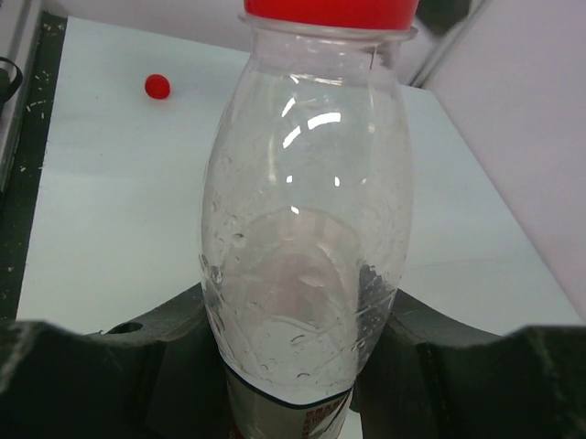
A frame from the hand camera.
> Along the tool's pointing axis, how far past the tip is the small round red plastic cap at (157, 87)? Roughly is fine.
Roughly 36 centimeters.
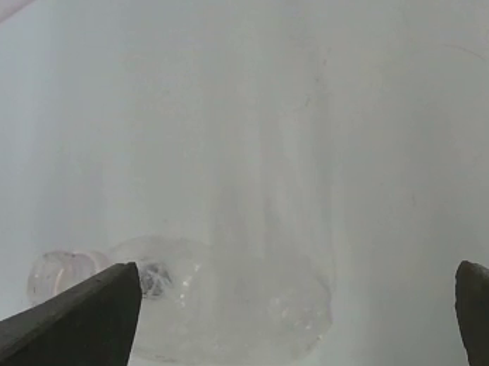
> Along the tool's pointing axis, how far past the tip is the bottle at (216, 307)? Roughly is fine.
Roughly 14 centimeters.
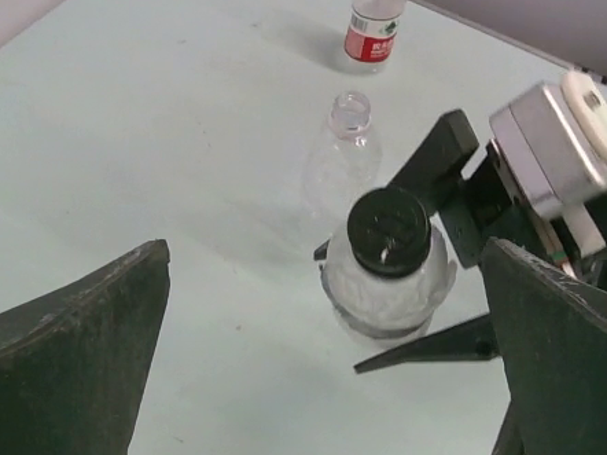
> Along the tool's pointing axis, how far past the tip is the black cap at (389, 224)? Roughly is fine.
Roughly 3 centimeters.
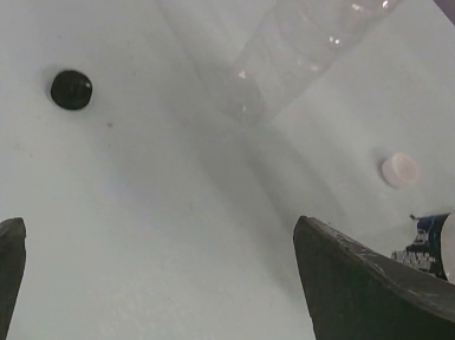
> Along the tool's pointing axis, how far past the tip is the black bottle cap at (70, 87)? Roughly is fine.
Roughly 18 centimeters.
